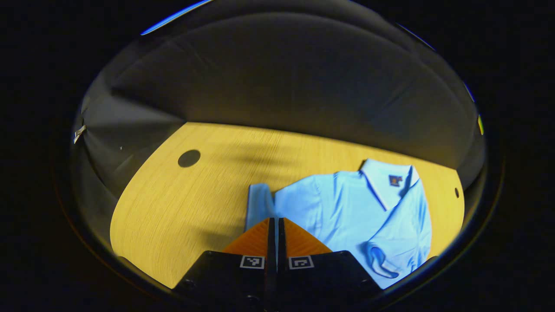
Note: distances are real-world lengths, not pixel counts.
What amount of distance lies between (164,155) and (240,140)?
0.201 metres

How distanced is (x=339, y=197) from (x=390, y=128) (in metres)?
0.182

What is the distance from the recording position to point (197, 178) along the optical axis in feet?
0.719

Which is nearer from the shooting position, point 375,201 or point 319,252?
point 319,252

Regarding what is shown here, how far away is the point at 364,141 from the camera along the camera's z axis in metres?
0.256

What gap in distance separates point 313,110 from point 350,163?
0.133m

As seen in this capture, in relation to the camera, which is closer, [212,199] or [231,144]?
[212,199]

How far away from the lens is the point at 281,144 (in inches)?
10.64

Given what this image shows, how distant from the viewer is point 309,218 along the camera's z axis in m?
0.177

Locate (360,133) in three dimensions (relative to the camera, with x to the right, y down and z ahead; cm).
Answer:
(16.7, -5.9, 23.7)

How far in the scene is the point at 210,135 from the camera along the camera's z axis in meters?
0.288

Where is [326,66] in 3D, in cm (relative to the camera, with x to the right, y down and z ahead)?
(6.2, -13.2, 12.9)

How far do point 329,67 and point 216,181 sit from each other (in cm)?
25.8

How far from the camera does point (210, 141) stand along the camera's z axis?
0.913 ft

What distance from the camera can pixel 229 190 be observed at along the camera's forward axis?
20.8 centimetres

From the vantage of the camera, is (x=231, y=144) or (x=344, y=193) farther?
(x=231, y=144)

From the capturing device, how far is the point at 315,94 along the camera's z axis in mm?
182
